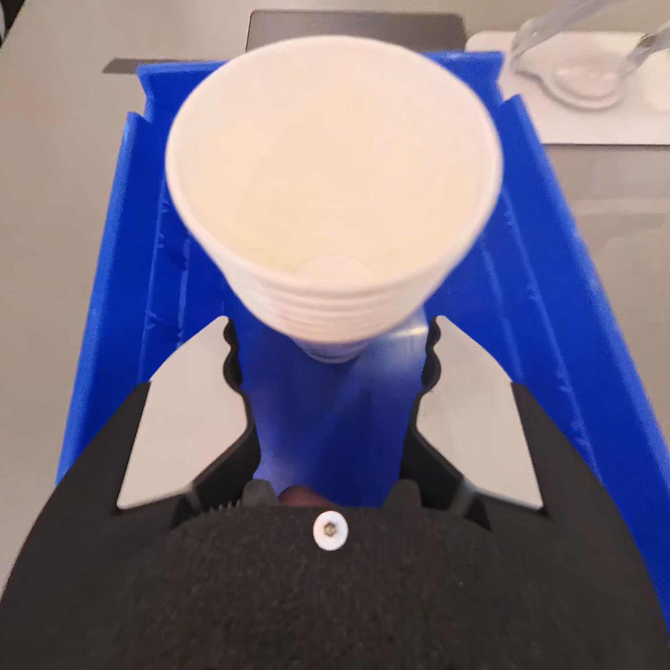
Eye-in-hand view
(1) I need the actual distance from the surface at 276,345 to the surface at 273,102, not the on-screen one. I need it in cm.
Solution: 15.1 cm
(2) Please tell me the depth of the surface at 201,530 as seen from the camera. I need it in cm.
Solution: 4.9 cm
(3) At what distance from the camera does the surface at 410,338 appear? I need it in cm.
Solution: 21.9 cm
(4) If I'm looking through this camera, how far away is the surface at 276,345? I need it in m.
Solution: 0.215 m
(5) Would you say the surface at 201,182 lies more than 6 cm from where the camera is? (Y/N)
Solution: Y
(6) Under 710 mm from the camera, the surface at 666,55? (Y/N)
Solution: Y
